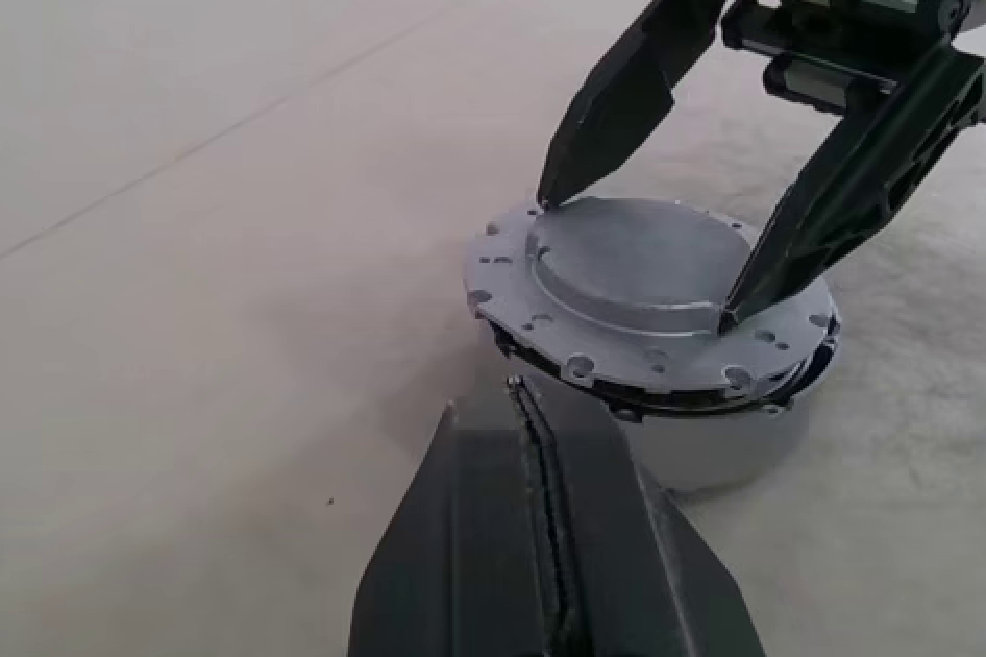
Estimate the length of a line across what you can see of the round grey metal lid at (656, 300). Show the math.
Physical span ~ 9.0 cm
Endpoints: (468, 263), (827, 335)
Apparent span = sqrt((827 - 468)**2 + (335 - 263)**2) = 366 px
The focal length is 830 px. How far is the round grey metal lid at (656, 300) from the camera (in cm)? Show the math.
Distance from the camera = focal length * physical span / apparent span = 830 * 9.0 / 366 = 20.4 cm
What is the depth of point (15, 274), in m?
0.27
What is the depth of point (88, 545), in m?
0.18
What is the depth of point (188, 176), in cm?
31.7
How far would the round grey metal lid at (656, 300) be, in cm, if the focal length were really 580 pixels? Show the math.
Distance from the camera = focal length * physical span / apparent span = 580 * 9.0 / 366 = 14.3 cm
